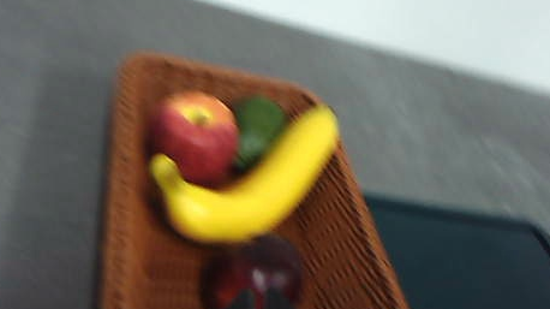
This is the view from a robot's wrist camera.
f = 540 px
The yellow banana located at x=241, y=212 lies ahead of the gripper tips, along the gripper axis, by 245mm.
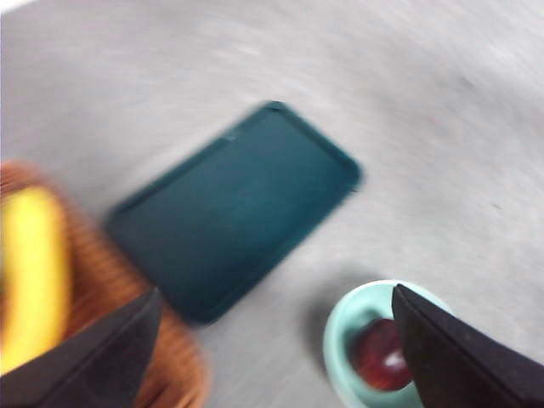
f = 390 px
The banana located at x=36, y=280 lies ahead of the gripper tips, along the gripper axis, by 170mm.
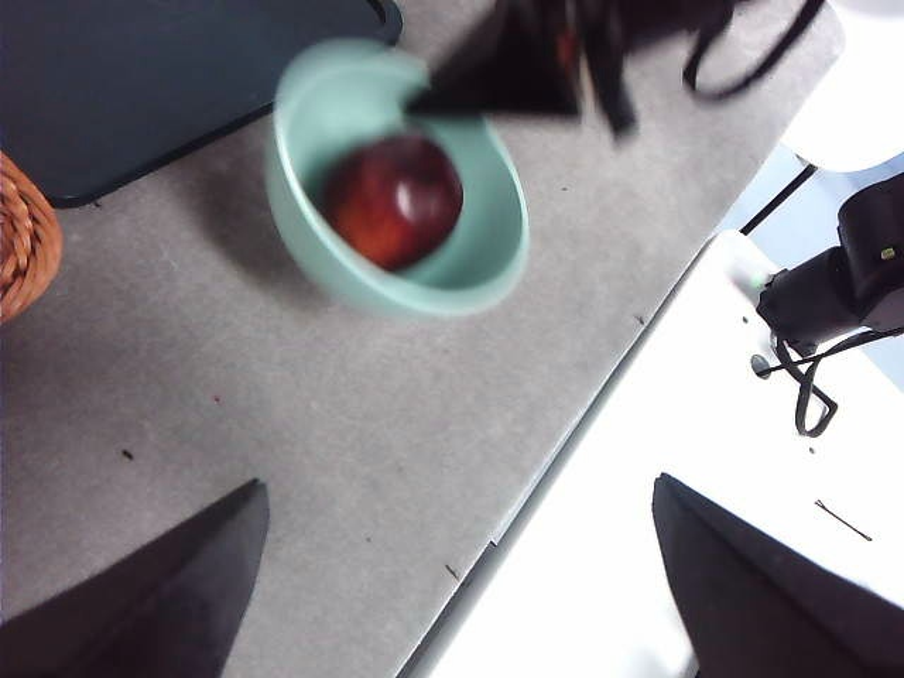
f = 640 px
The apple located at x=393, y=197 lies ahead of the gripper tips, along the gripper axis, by 188mm.
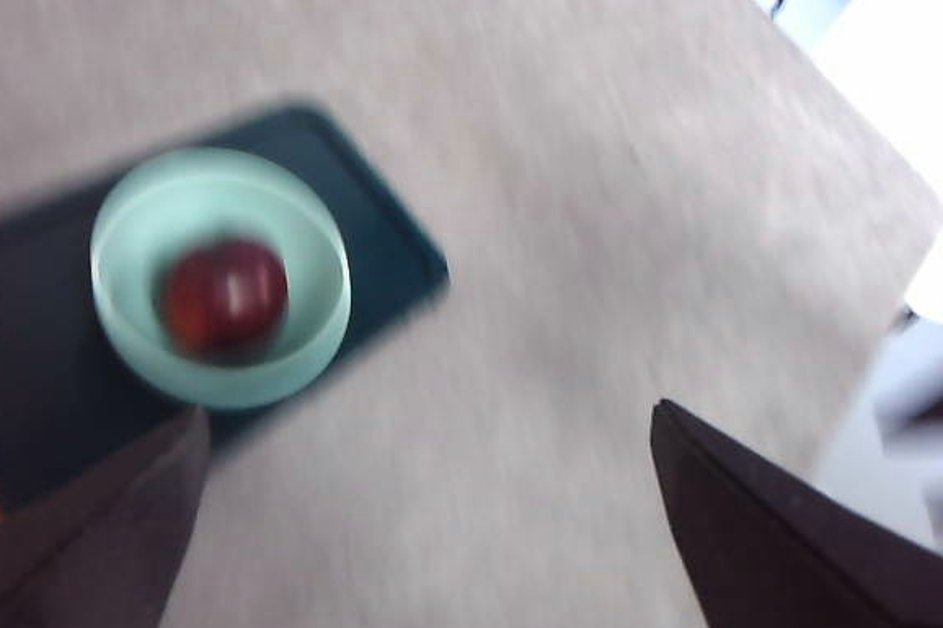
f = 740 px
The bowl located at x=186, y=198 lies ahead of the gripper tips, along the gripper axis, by 272mm.
